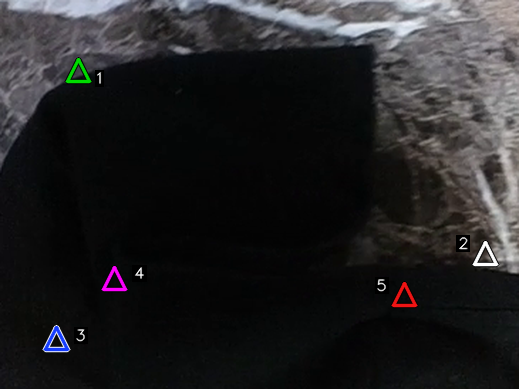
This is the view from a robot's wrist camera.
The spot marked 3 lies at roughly 13.2cm from the camera.
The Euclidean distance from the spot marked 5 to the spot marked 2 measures 2.9cm.
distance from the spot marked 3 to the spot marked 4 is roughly 2.8cm
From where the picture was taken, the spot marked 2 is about 13.9cm away.
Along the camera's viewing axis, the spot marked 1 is 13.0cm out.
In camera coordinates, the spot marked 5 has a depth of 13.7cm.
